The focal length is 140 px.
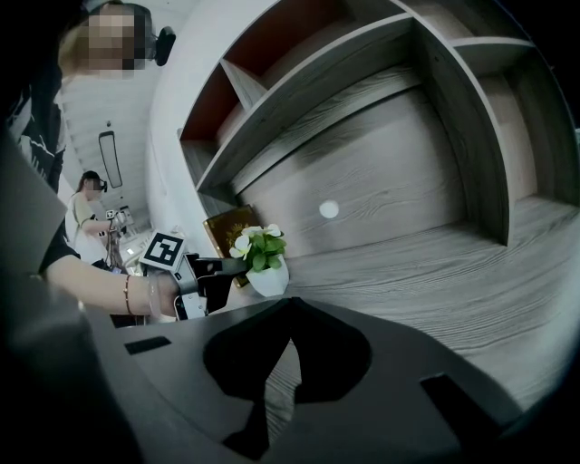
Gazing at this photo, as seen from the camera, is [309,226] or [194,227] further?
[194,227]

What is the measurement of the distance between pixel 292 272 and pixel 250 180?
299mm

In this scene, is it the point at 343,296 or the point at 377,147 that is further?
the point at 377,147

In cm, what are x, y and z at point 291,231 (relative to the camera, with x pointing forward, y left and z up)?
(40.7, -0.1, 0.0)

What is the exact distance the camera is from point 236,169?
373mm

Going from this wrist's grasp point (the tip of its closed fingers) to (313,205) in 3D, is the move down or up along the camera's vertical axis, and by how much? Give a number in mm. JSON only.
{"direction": "up", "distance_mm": 120}

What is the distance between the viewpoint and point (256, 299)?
11.16 inches

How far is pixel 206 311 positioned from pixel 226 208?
13.49 inches

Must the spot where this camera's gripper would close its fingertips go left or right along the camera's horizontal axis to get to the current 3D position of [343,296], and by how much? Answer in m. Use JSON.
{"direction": "right", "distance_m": 0.086}

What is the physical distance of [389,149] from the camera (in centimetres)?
20.9

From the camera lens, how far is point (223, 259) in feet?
0.761

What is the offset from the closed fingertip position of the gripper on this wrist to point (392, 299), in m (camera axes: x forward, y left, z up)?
(0.032, -0.135, -0.032)

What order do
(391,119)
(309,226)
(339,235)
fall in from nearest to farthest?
(391,119) → (339,235) → (309,226)

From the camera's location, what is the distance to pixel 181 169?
684 mm

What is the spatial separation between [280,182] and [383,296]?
0.341 meters

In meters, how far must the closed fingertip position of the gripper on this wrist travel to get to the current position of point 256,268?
0.172

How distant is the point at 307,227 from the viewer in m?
0.374

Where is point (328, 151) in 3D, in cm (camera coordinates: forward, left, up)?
(27.0, -8.2, 17.5)

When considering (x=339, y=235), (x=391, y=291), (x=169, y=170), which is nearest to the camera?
(x=391, y=291)

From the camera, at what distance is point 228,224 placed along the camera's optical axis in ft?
1.260

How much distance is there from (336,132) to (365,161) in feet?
0.284

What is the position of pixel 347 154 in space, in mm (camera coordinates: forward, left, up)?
(254, -119, 162)

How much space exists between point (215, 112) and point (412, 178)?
0.564 metres

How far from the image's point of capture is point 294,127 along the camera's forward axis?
0.268 metres

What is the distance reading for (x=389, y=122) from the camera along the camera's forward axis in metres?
0.186

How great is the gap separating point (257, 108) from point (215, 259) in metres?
0.270

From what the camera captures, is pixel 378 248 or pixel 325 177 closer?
pixel 378 248
